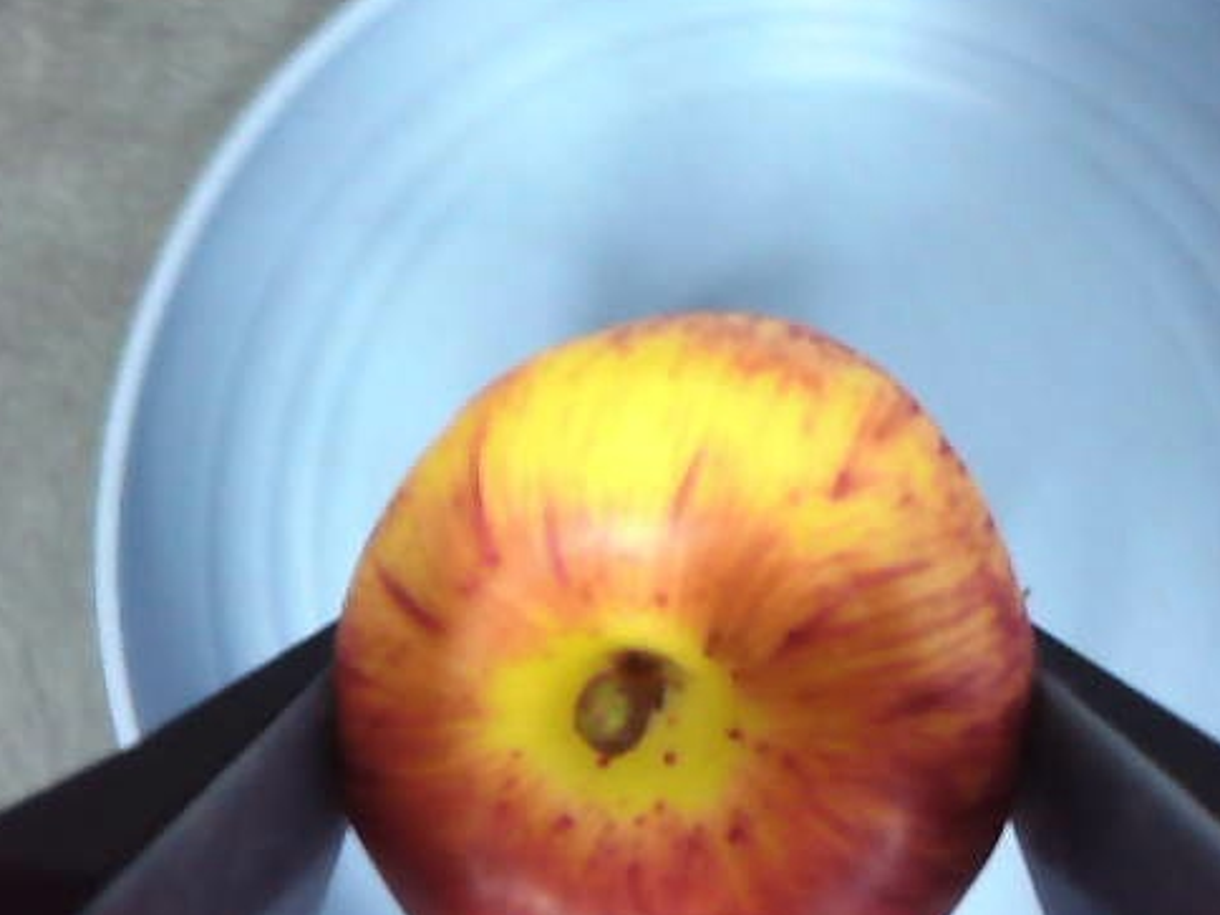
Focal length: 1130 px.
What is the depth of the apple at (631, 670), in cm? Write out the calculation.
Physical size ≈ 6.6 cm
Opposite edges: (336, 684), (1031, 652)
Size in pixels = sqrt((1031 - 336)^2 + (684 - 652)^2) = 696 px
Depth = focal length * physical size / size in pixels = 1130 * 6.6 / 696 = 10.7 cm
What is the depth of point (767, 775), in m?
0.10
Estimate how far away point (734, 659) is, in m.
0.10
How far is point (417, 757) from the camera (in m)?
0.10
